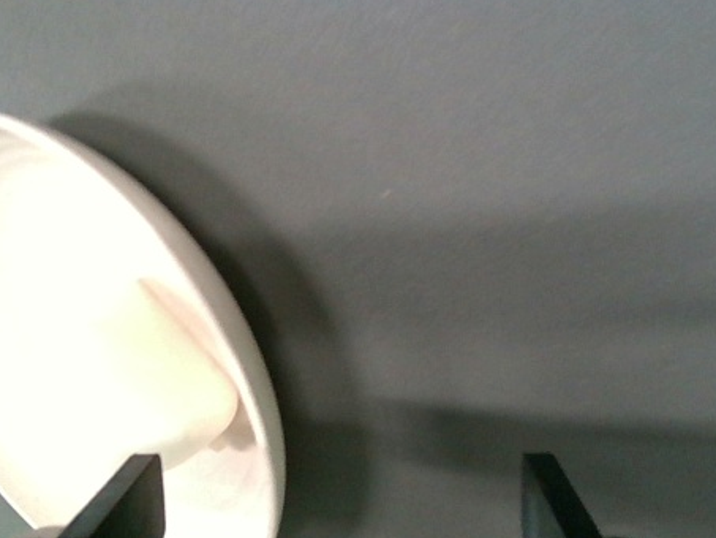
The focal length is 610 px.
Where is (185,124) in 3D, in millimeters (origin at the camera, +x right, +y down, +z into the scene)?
(-51, -43, 180)

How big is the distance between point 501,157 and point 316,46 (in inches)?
2.10

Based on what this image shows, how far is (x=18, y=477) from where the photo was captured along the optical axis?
0.284m

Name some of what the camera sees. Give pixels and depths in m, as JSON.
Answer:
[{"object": "plate", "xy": [3, 274], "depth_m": 0.248}]

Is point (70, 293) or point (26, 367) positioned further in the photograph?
point (26, 367)

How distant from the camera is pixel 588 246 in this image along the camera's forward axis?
137mm

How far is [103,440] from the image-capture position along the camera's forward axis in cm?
26.2

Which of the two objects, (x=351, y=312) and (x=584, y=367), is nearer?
(x=584, y=367)

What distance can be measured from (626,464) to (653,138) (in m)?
0.083

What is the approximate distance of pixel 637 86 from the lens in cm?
12.0

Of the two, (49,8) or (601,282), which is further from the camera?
(49,8)

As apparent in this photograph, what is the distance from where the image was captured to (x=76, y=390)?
0.843 ft

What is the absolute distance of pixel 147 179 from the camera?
0.196 m

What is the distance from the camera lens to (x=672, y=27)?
0.372 feet

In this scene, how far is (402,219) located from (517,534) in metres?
0.100

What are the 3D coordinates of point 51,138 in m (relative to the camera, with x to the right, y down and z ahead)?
(-0.087, -0.037, 0.174)

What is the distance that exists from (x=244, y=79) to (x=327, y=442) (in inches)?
4.59

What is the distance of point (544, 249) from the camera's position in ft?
0.467
